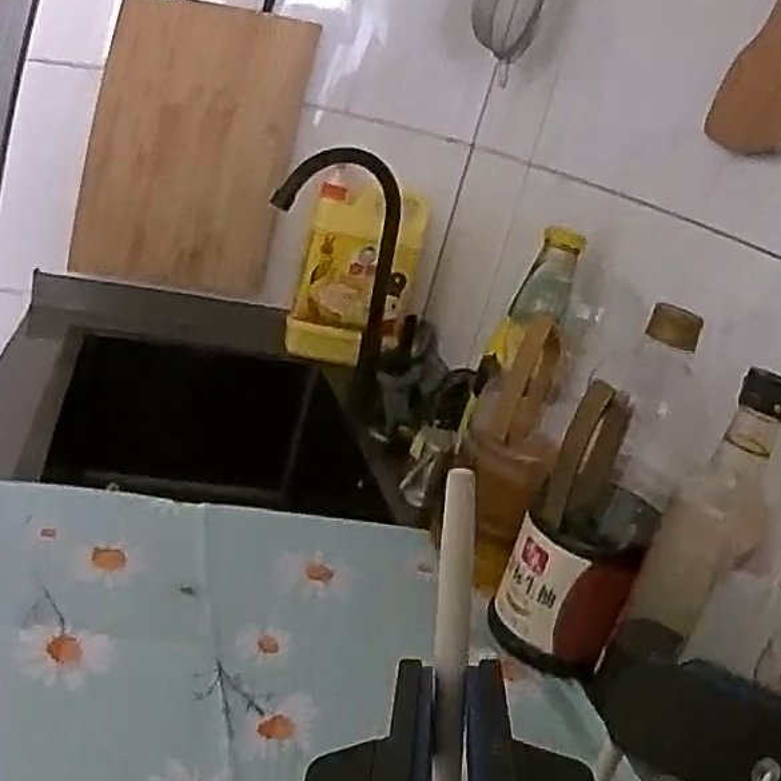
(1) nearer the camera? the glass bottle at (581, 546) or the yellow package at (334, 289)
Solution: The glass bottle
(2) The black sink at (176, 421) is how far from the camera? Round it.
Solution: Approx. 101 centimeters
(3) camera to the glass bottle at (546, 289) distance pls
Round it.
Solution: Approx. 69 centimeters
